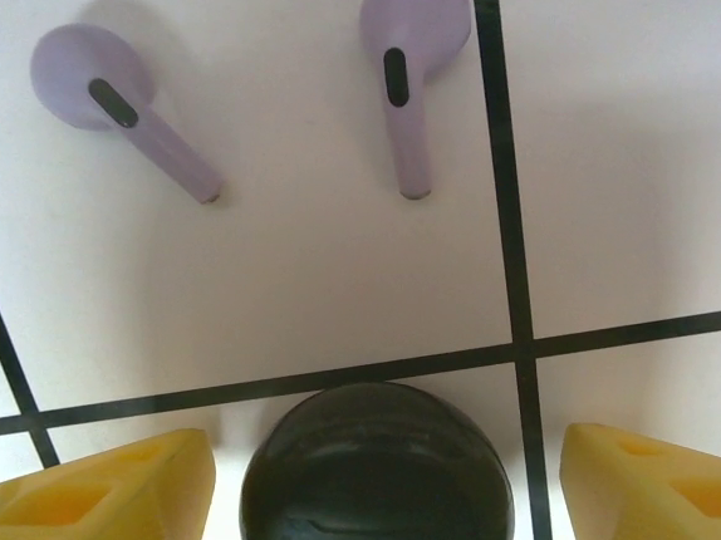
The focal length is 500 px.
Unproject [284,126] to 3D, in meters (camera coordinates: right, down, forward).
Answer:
(-0.013, -0.024, 0.084)

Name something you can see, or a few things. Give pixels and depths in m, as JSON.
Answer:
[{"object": "round black charging case", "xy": [376, 471], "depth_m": 0.075}]

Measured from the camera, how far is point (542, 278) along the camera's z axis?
3.49 inches

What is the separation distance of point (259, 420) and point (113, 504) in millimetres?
37

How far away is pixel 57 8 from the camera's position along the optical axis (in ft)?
0.27

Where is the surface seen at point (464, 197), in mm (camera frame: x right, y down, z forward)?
(18, -12, 85)

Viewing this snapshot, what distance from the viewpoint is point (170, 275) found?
0.09 metres

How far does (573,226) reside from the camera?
8.6 cm

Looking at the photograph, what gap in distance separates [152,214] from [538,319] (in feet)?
0.24

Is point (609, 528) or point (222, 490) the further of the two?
point (222, 490)

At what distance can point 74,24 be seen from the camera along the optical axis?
0.08 meters

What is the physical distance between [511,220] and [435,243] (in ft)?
0.05

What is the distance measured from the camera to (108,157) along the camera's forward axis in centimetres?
8.7

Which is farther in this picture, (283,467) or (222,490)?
(222,490)

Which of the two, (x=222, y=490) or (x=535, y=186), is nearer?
(x=535, y=186)

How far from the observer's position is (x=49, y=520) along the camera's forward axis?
7.2 cm

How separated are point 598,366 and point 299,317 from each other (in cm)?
5.7

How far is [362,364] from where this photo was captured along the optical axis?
0.10 metres
